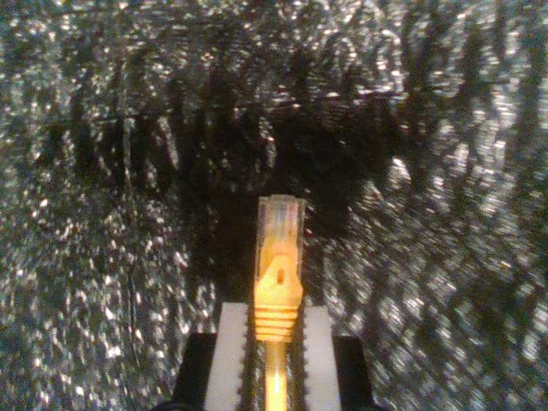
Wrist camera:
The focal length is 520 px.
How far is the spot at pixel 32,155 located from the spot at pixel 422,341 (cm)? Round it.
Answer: 13 cm.
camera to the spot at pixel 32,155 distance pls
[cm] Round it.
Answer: 13 cm.
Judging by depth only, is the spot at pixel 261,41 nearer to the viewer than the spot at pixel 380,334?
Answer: Yes.
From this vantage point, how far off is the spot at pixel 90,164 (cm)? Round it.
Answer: 13 cm.
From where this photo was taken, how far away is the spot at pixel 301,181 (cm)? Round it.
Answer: 14 cm.
